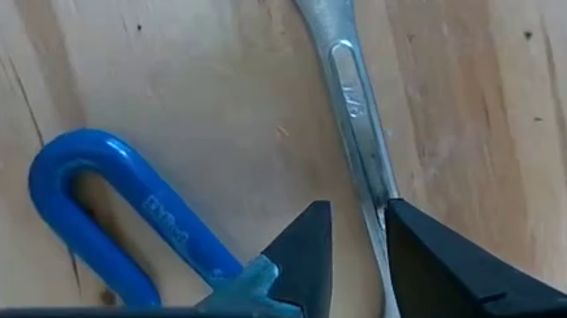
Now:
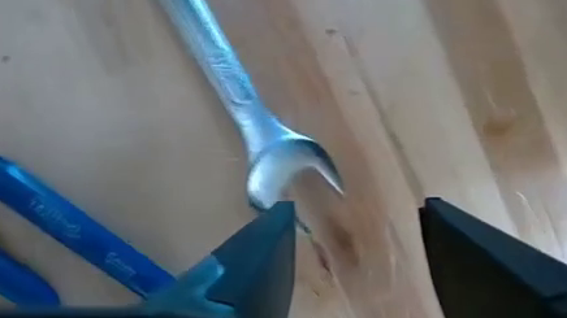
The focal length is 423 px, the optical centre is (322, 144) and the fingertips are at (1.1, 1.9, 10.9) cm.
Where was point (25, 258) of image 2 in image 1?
[134, 252]
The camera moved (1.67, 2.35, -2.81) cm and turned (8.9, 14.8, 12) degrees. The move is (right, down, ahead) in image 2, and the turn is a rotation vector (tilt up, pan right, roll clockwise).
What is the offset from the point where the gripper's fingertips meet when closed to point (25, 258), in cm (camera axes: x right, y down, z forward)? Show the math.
Same point in image 1: (134, 252)
Lens distortion: small
With the camera's turn undone = (134, 252) rotated by (-8.9, -14.8, -12) degrees = (7, 411)
Parallax in y = 411 - 258 = 153 px
Pixels from centre = 411 - 144 = 267 px
Depth = (focal length * move down - pixels from centre * move ahead) / parallax = (423 * 2.35 - 267 * (-2.81)) / 153 = (994.05 - (-750.27)) / 153 = 1744.32 / 153 = 11.4 cm
Right of the camera = (x - centre x) * depth / focal length = (25 - 322) * 11.4 / 423 = -8.0 cm
Down from the camera = (y - centre y) * depth / focal length = (258 - 144) * 11.4 / 423 = 3.1 cm
Offset = (right, down, depth) - fingertips = (-8.0, 3.1, 11.4) - (1.1, 1.9, 10.9) = (-9.1, 1.2, 0.5) cm
Between the fingers? no
